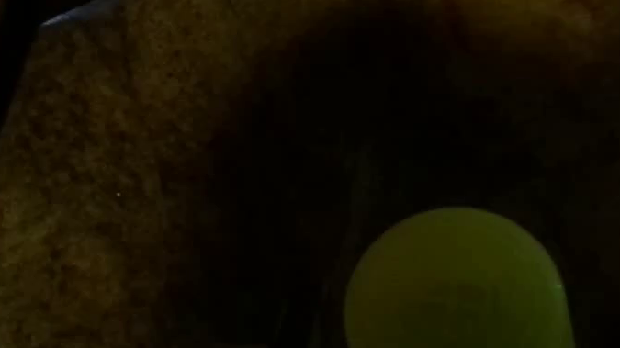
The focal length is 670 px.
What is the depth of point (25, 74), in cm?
35.4
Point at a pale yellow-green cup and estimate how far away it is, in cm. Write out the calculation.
Pixel: (456, 309)
Edge pixels: (348, 343), (570, 326)
Apparent span = √((570 - 348)² + (343 - 326)²) = 223 px
Actual span ≈ 5.7 cm
Distance = focal length × actual span / apparent span = 670 × 5.7 / 223 = 17.1 cm
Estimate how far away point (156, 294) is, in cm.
28.5
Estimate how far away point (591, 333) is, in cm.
24.7
